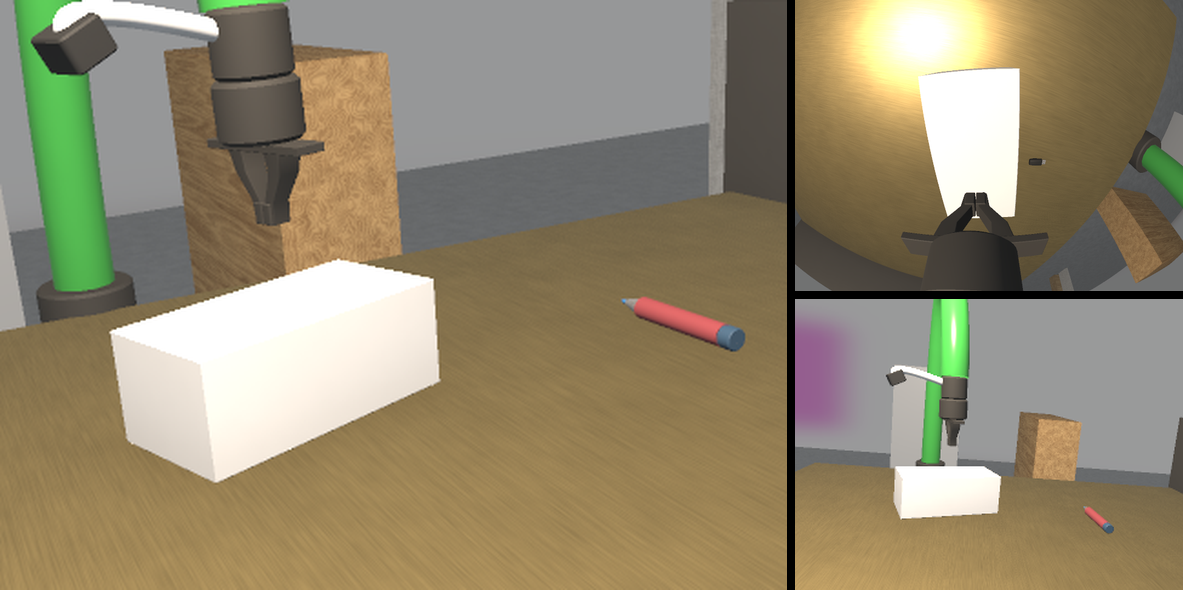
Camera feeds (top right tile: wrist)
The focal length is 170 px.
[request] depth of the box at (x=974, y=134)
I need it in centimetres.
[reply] Estimated at 18.0 centimetres.
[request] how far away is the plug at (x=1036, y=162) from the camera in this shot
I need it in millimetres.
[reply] It's 278 millimetres away.
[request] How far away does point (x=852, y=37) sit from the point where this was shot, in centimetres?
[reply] Somewhere near 18.3 centimetres.
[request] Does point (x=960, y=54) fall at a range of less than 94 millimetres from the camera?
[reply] No.
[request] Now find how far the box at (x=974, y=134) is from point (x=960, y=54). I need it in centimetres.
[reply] They're about 11.7 centimetres apart.
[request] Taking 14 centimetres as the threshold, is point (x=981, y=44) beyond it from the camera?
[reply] Yes.
